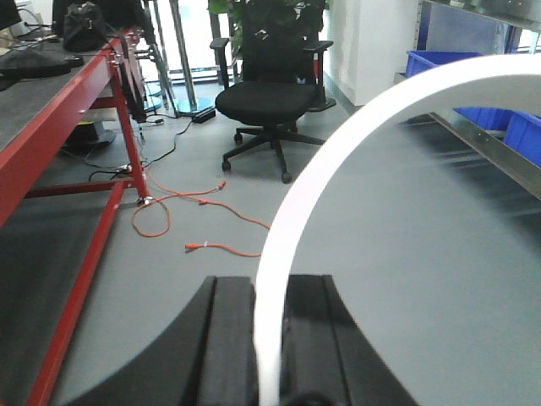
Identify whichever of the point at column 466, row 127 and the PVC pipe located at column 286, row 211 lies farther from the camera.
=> The point at column 466, row 127.
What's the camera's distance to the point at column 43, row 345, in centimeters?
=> 139.2 cm.
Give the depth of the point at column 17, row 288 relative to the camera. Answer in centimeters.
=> 163.3 cm.
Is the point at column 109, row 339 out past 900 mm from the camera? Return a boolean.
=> True
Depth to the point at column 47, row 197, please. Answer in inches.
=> 87.1 in.
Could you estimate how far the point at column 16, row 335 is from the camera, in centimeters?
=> 143.1 cm.
